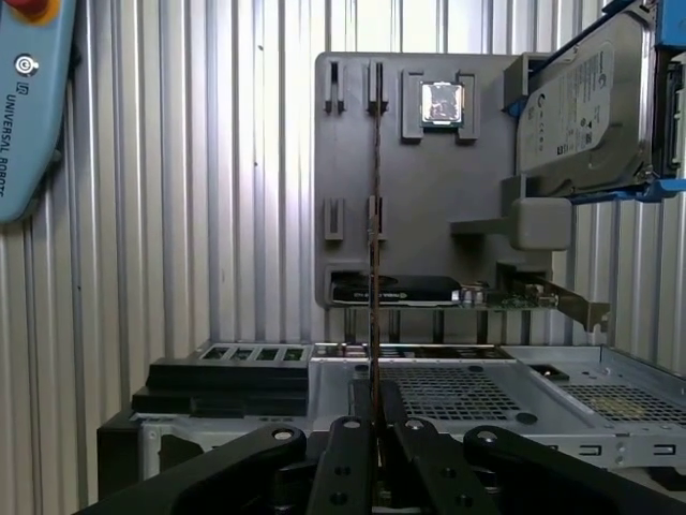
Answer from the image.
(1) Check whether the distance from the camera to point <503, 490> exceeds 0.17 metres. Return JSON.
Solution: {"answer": false}
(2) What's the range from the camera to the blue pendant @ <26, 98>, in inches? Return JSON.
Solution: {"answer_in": 12.7}
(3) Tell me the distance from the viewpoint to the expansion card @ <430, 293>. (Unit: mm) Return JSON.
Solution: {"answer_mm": 294}
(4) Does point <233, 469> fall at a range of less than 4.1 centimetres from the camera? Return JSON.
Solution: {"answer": false}
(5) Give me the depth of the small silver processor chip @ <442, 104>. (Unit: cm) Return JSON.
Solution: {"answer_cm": 34.5}
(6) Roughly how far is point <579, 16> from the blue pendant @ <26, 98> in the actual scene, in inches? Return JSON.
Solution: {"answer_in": 18.1}
